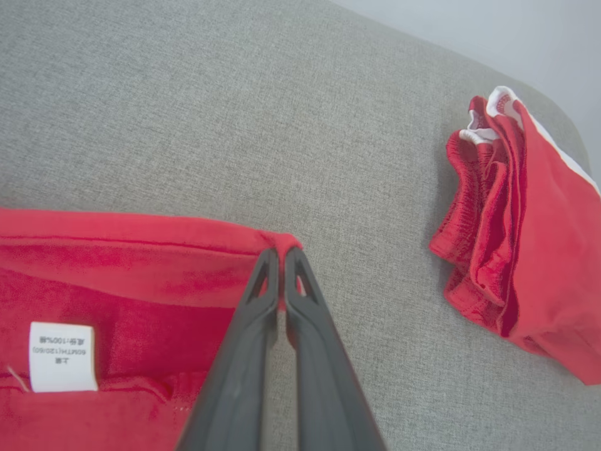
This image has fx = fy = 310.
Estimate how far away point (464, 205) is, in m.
0.188
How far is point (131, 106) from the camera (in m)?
0.187
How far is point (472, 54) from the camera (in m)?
0.432
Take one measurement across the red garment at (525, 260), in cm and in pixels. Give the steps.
Actual size ≈ 17.8 cm
Edge pixels: (480, 97), (553, 357)
Size in pixels = √((553 − 480)² + (357 − 97)²) = 270 px
